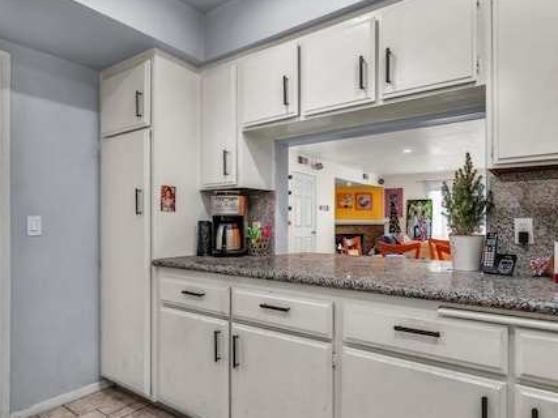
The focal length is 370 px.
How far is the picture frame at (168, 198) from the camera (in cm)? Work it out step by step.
Edge pixels: (168, 185), (167, 212)
Real size ≈ 16.9 cm
Size in the image = √((168 − 167)² + (212 − 185)²) = 27 px
Depth = focal length × real size ÷ size in the image = 370 × 16.9 ÷ 27 = 231.6 cm
